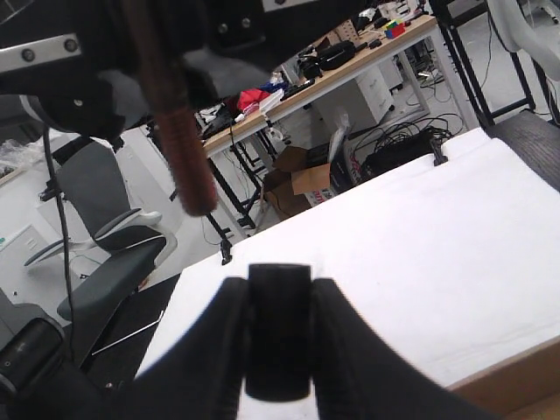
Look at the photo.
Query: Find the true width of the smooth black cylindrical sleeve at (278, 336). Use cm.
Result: ~1.5 centimeters.
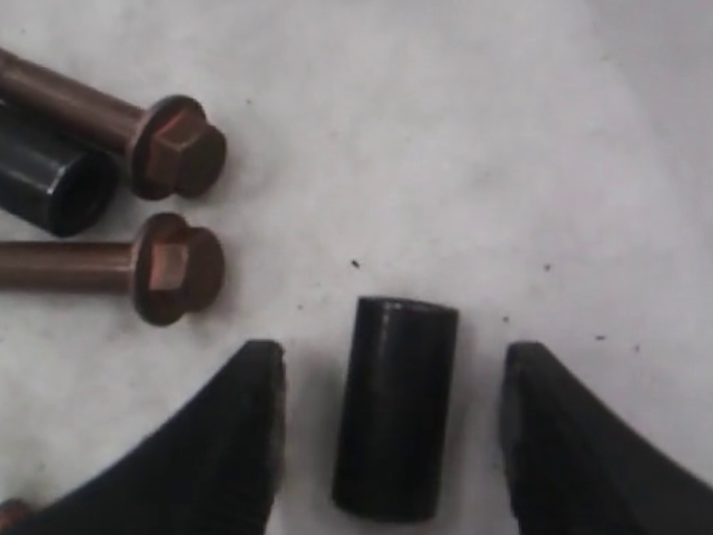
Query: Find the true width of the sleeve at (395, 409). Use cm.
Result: ~1.8 centimeters.
